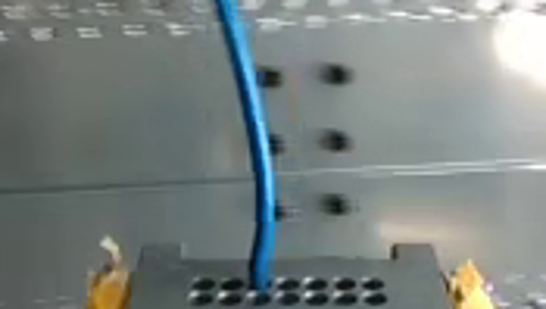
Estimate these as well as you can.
The camera is separated from the surface at (238, 241) by 431 millimetres.
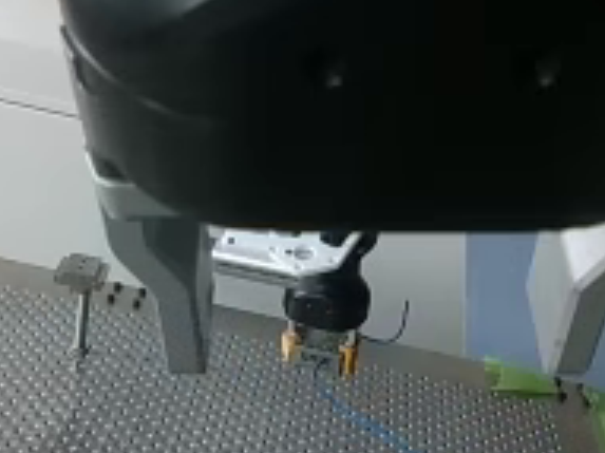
The camera is separated from the surface at (39, 185) by 1564 millimetres.
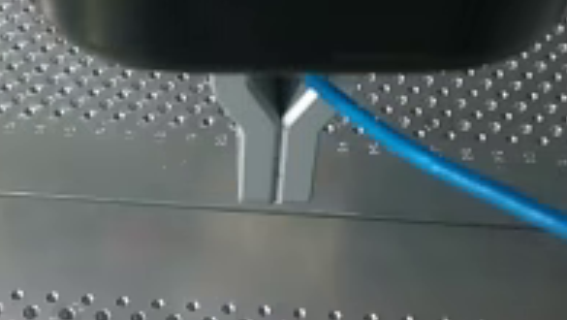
The camera is separated from the surface at (53, 272) by 501 millimetres.
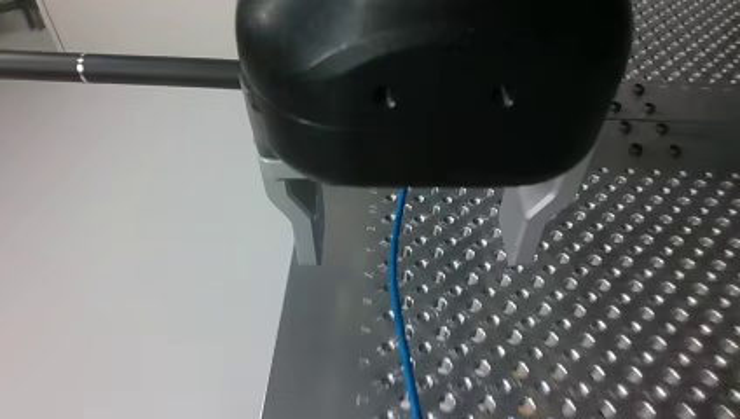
The camera is separated from the surface at (67, 393) by 273 millimetres.
